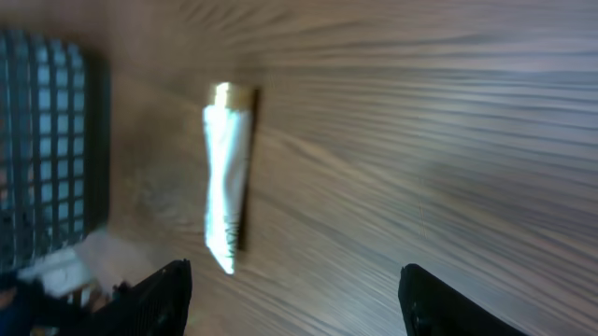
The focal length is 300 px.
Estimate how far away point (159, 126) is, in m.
0.450
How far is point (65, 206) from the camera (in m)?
0.501
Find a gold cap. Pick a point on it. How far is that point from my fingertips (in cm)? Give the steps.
Where the fingertips would meet: pixel (295, 277), depth ≈ 9.5 cm
Gold cap: pixel (231, 96), depth ≈ 30.8 cm
Ahead = object depth - fingertip depth = 30.8 - 9.5 = 21.3 cm
Right of the fingertips ≈ -6.6 cm
Down from the fingertips ≈ -10.6 cm
Distance = √(ahead² + right² + down²) = √(21.3² + (-6.6)² + (-10.6)²) = 24.7 cm
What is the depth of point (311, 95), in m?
0.299
